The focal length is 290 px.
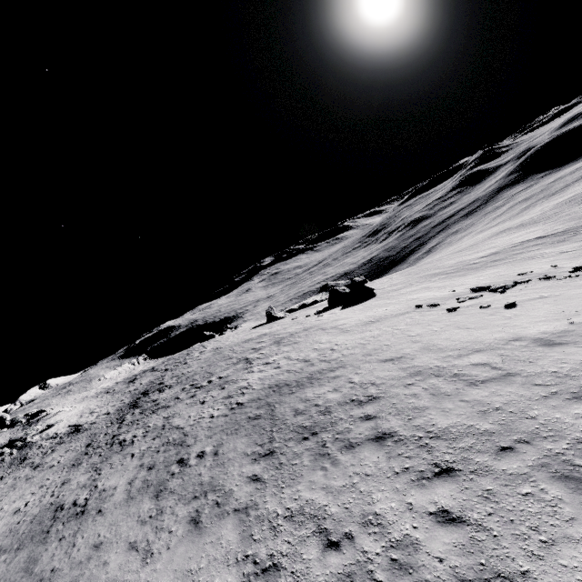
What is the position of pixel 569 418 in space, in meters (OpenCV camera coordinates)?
(5.97, 2.74, 6.23)

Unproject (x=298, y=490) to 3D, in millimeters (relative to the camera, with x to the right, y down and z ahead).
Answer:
(207, 5340, 7785)

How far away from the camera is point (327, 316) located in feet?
100

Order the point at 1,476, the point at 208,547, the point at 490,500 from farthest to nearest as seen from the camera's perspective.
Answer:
the point at 1,476, the point at 208,547, the point at 490,500

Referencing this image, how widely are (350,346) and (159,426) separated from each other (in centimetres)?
1350

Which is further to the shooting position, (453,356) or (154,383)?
(154,383)

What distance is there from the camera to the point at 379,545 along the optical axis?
5.45 meters

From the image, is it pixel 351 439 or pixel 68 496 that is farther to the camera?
pixel 68 496

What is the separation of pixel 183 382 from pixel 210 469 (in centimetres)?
1904

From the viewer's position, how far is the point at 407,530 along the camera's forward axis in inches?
215

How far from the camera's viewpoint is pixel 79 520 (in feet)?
40.4

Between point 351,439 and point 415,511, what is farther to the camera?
point 351,439

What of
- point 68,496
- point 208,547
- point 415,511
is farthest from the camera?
point 68,496

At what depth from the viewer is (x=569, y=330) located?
998 cm

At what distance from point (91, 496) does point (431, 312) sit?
2104 cm

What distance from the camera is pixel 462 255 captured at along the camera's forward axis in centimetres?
4709

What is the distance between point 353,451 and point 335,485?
1.16 metres

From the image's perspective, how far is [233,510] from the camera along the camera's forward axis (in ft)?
27.0

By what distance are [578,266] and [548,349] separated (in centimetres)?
1641

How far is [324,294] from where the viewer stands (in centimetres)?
6378

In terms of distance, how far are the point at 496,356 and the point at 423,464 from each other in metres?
5.31

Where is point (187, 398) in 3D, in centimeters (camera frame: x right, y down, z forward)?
(-779, 814, 2197)

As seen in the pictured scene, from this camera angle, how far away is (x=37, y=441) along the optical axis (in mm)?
34406
